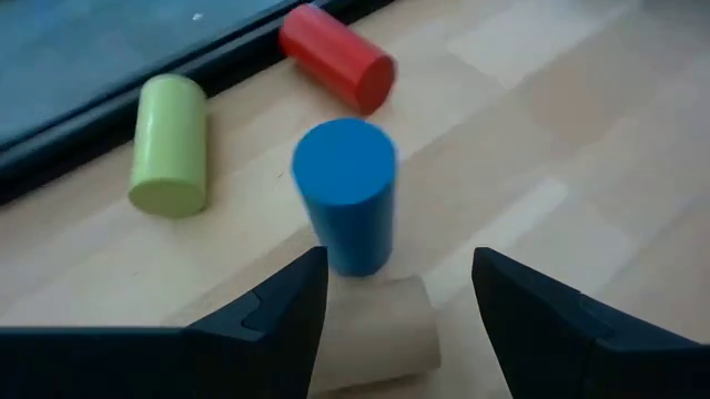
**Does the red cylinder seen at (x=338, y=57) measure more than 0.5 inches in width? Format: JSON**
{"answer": true}

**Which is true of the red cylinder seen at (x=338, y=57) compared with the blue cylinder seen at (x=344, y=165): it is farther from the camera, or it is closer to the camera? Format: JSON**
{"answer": "farther"}

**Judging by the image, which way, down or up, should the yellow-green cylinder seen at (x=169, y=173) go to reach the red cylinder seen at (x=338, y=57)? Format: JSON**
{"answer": "up"}

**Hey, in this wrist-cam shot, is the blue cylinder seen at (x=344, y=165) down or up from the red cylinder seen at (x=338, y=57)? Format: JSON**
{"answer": "down"}

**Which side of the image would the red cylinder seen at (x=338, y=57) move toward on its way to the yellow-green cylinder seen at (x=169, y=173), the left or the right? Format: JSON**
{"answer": "left"}

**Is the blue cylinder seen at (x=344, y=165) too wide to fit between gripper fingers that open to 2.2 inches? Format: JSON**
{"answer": false}

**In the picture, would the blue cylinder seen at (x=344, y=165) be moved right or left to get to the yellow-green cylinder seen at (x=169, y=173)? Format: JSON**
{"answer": "left"}

